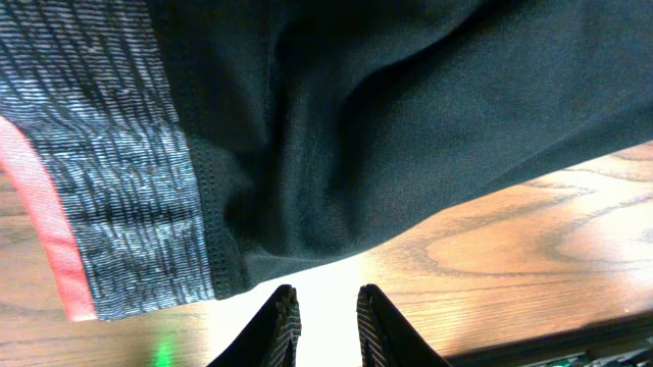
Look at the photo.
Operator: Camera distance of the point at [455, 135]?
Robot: Approx. 117 millimetres
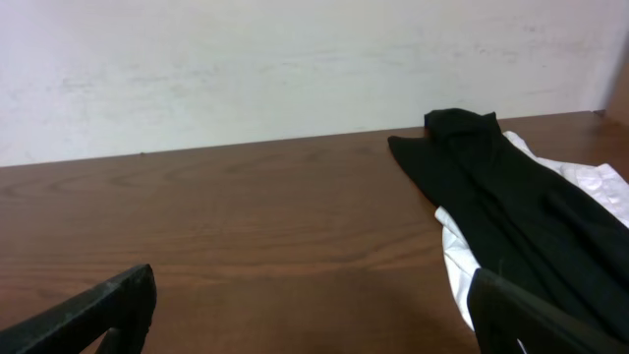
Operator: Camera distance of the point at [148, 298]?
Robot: Approx. 93 millimetres
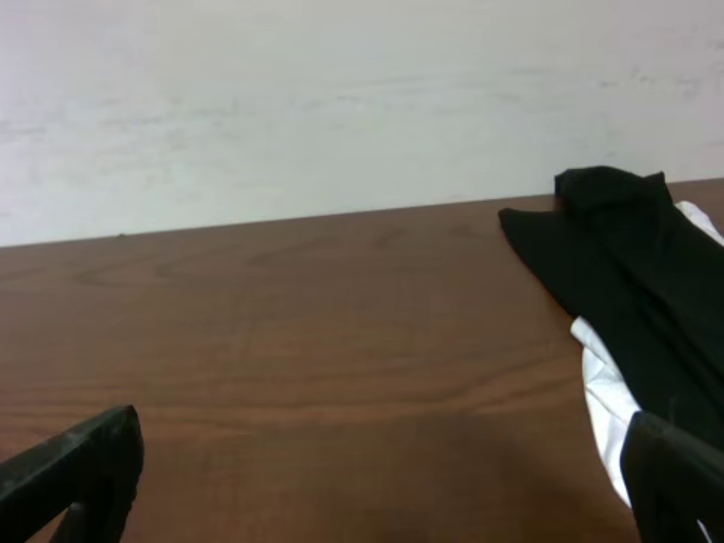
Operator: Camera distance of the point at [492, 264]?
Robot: Approx. 475 millimetres
